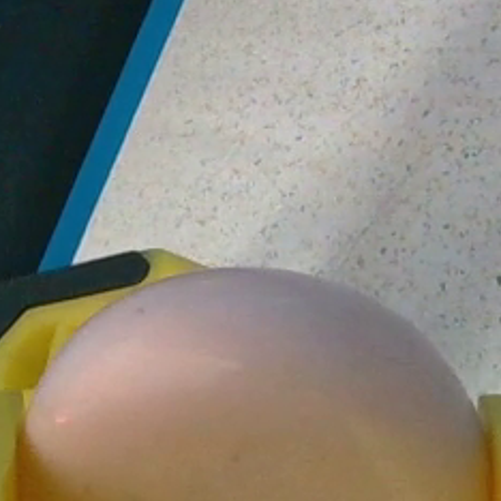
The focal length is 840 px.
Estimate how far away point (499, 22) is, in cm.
38.1
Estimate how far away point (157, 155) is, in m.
0.598
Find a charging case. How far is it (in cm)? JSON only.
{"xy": [255, 450], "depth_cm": 7.6}
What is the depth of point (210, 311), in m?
0.080
